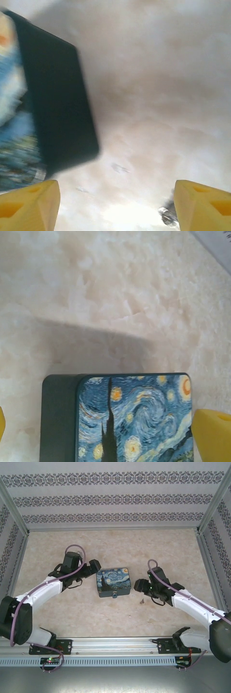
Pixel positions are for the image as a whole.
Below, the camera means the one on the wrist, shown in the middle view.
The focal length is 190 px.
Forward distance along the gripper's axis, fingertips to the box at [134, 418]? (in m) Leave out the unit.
0.059

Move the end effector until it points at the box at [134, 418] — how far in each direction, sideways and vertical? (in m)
right by 0.033, then down by 0.064

